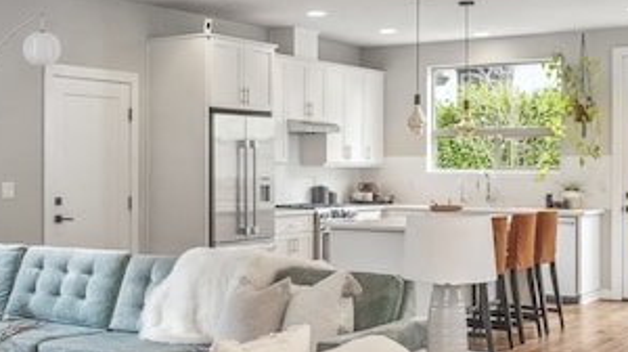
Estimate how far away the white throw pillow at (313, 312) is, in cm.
411.3
